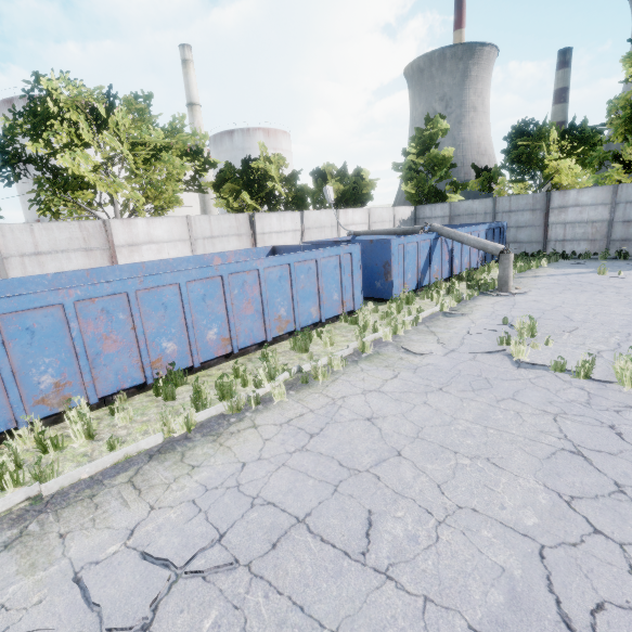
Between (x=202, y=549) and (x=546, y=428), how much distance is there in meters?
4.61

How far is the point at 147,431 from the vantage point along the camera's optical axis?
549 cm

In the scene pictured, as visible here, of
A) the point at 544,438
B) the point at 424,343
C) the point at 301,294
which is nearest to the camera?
the point at 544,438

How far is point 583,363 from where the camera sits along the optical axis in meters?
6.28

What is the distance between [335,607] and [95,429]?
4.39 meters

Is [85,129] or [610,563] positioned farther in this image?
[85,129]

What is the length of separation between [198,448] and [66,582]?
2051 millimetres

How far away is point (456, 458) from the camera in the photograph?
14.5 ft

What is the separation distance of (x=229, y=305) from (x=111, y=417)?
3.17m

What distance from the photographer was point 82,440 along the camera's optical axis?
534 centimetres

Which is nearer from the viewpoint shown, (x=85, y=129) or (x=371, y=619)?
(x=371, y=619)

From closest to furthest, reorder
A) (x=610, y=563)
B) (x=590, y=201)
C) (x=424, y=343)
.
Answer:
(x=610, y=563)
(x=424, y=343)
(x=590, y=201)

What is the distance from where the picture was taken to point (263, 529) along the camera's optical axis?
3.56m

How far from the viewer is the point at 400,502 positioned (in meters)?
3.79

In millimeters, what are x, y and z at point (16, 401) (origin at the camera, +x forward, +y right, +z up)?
(5338, -4687, -1340)

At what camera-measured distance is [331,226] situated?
19998 mm

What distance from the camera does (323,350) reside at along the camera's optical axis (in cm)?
846

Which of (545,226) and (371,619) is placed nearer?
(371,619)

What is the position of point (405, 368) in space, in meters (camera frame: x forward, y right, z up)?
(7.15, 1.84, -1.06)

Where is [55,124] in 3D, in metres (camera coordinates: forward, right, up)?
(13.72, -10.49, 7.73)

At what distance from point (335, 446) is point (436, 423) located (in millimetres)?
1569

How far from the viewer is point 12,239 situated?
10151 mm

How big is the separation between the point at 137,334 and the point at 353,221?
17.1 meters
